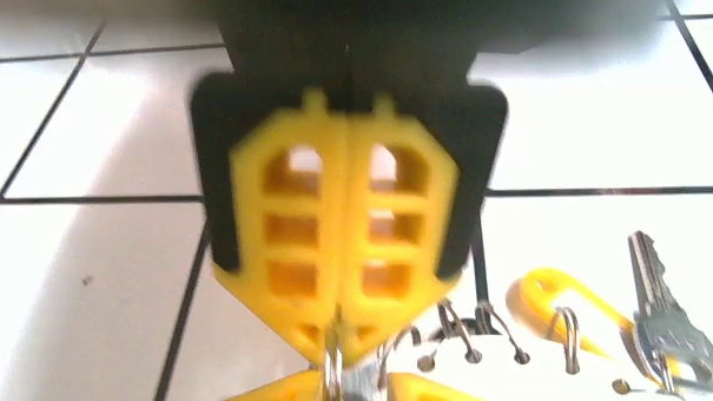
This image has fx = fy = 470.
Reading the objects left to right like words in a sentence, does the yellow tag at (560, 294) come before or after the silver key at (672, 329)? Format: JSON
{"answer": "before"}
Sliding the silver key at (672, 329) straight sideways out of the frame, which way is the longer trip, right or left? Format: JSON
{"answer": "left"}
Quick one, camera's view: which side of the yellow tag at (560, 294) is closer to the gripper, left or right? Format: JSON
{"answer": "left"}
